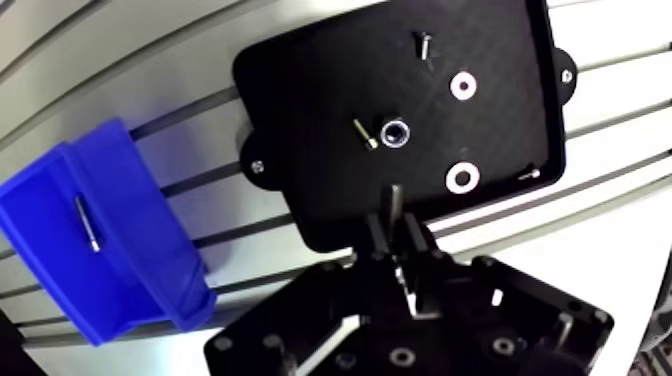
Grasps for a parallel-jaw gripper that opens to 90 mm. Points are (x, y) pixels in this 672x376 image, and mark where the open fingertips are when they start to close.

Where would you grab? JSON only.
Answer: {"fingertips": [[366, 110], [417, 147]]}

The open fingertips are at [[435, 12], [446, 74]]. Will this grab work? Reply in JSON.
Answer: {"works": false, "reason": "slips"}

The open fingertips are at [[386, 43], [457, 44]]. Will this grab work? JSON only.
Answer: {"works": true}

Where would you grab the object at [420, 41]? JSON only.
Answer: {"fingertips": [[389, 35], [454, 52]]}

